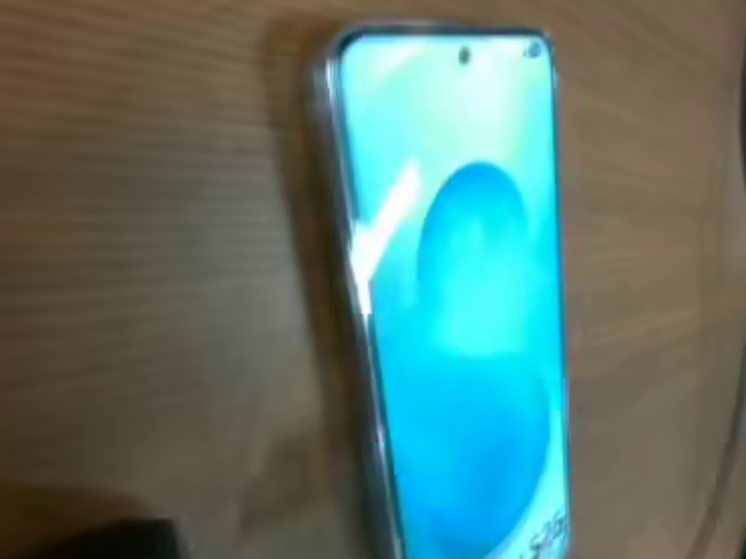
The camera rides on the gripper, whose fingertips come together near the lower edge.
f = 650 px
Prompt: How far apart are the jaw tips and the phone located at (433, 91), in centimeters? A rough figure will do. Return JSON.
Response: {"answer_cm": 8}

